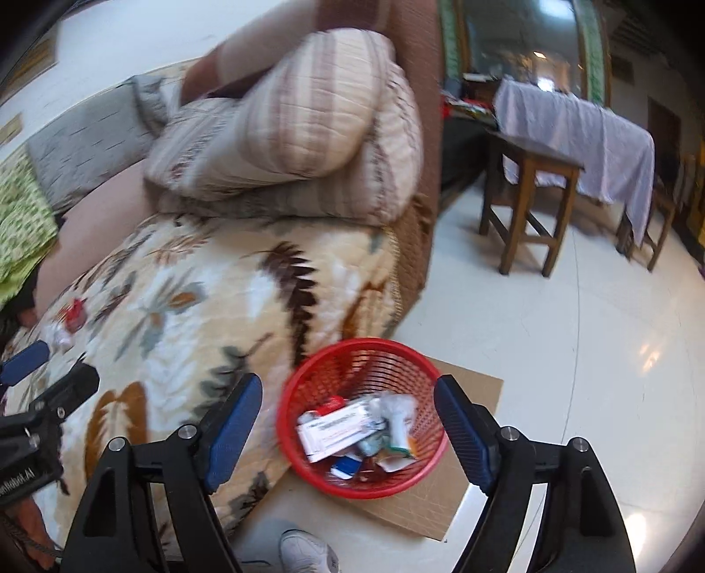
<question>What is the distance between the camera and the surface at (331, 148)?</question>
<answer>26.6 cm</answer>
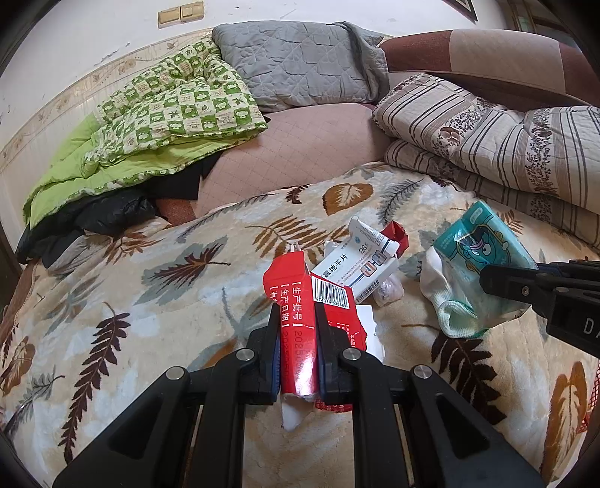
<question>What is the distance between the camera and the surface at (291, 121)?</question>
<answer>55.5 cm</answer>
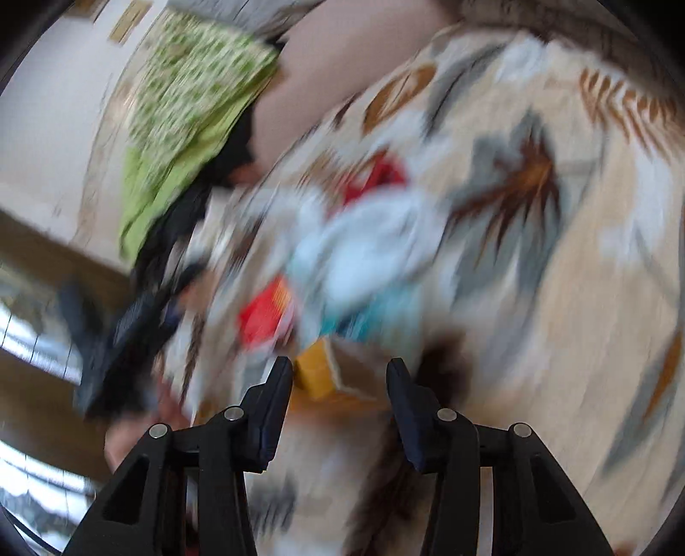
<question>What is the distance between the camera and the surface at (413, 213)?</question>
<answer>14.2 cm</answer>
